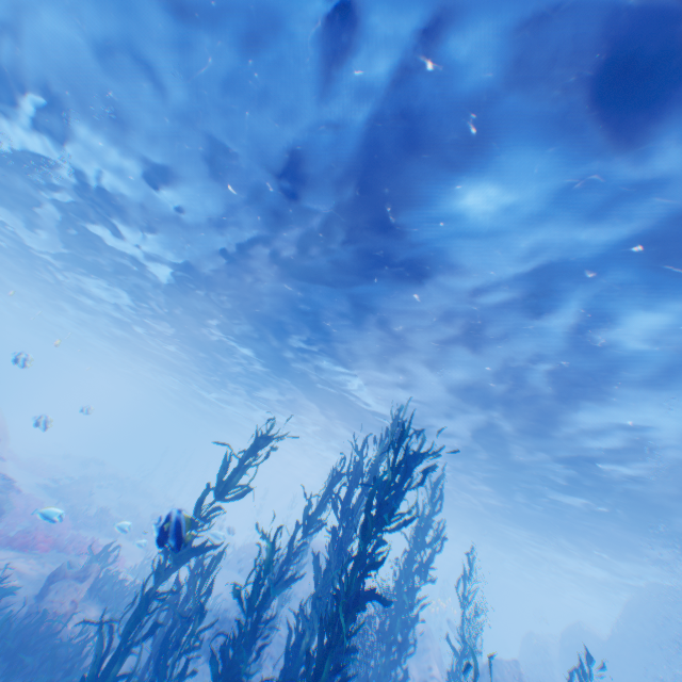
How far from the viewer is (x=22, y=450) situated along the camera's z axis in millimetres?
35875

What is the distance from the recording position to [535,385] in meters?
11.8

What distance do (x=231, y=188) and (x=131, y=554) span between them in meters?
22.9

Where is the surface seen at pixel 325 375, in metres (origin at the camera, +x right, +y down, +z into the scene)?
(-0.86, 1.93, 18.97)

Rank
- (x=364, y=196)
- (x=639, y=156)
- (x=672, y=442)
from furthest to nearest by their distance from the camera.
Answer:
(x=672, y=442) → (x=364, y=196) → (x=639, y=156)

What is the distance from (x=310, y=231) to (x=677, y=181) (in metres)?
7.95

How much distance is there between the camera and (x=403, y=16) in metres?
5.40

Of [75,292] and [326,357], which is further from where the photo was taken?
[75,292]

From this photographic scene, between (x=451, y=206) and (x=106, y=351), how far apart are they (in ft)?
152

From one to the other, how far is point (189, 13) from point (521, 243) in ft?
27.1

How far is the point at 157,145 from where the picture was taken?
991 cm

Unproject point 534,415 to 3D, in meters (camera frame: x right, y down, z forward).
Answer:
(7.59, 2.91, 13.38)

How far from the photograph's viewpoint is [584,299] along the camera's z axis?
8.23 metres

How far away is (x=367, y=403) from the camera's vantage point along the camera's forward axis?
65.0 ft

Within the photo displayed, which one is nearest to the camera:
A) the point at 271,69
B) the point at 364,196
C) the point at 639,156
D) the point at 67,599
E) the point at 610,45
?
the point at 610,45

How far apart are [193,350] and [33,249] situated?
1153 centimetres

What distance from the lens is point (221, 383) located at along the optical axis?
30594mm

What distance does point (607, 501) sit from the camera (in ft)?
56.1

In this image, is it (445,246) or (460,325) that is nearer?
(445,246)

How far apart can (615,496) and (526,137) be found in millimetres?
17924

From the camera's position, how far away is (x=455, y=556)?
69.4 meters

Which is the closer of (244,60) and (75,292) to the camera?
(244,60)

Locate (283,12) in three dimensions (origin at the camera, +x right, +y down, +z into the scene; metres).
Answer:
(-1.00, -5.79, 6.01)
